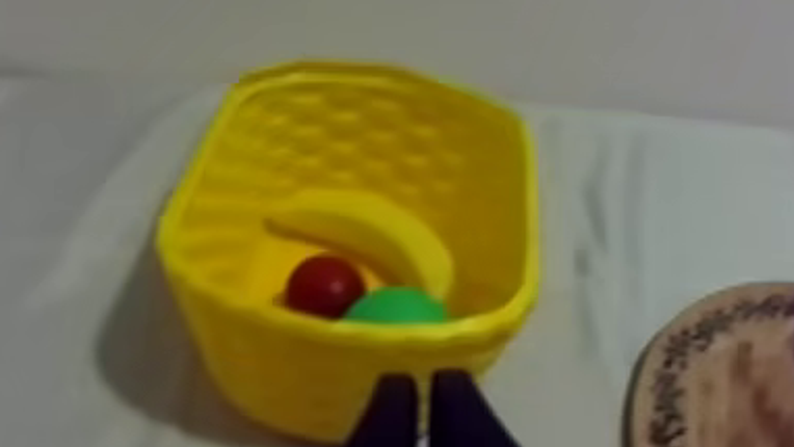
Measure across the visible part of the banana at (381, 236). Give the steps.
Real size: about 12.4 cm
Edge pixels: (290, 198), (451, 265)
Size in the image = sqrt((451 - 290)^2 + (265 - 198)^2) = 174 px
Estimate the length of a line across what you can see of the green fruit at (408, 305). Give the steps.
Real size: about 4.9 cm
Edge pixels: (354, 305), (441, 305)
Size in the image = 441 - 354 = 87 px
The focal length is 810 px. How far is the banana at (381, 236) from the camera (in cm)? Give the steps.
Distance from the camera = focal length * real size / size in the image = 810 * 12.4 / 174 = 57.7 cm
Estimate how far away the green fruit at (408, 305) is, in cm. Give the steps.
Distance from the camera = focal length * real size / size in the image = 810 * 4.9 / 87 = 45.6 cm
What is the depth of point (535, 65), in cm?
73.1
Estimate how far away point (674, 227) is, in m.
0.620
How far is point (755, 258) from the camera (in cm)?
59.8
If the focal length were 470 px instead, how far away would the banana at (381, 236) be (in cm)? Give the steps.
Distance from the camera = focal length * real size / size in the image = 470 * 12.4 / 174 = 33.5 cm
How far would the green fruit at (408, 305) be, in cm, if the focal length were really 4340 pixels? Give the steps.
Distance from the camera = focal length * real size / size in the image = 4340 * 4.9 / 87 = 244.4 cm
